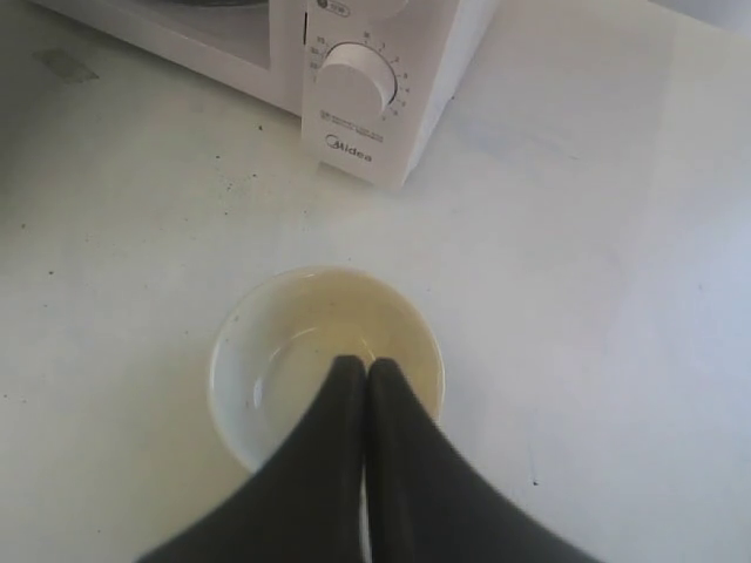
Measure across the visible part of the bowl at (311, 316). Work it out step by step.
Real span: about 13.1 cm
Opposite edges: (209, 389), (427, 326)
Span in pixels = sqrt((427 - 209)^2 + (389 - 326)^2) = 227 px
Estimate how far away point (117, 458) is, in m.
0.341
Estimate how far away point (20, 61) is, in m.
0.498
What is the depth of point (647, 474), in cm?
36.9
